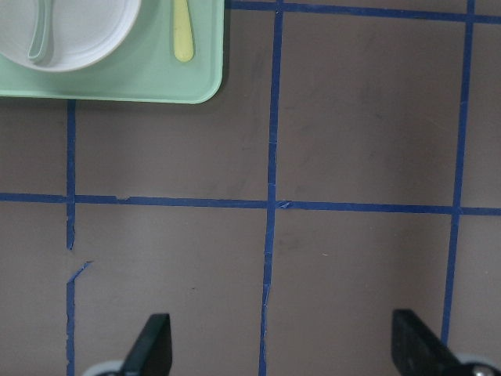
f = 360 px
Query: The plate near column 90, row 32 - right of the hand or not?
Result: no
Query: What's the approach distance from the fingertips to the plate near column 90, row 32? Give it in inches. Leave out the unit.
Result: 11.1
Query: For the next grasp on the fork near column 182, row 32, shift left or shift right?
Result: left
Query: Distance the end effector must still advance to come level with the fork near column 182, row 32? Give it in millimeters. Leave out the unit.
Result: 285
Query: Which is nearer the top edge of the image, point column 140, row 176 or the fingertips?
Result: point column 140, row 176
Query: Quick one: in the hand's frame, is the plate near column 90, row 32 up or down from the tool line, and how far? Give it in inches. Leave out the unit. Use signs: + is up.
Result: 8.3
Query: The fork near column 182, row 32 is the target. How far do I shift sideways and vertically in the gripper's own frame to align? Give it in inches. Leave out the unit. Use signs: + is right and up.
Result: [-3.8, 8.3]
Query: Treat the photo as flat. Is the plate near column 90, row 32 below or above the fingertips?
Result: above
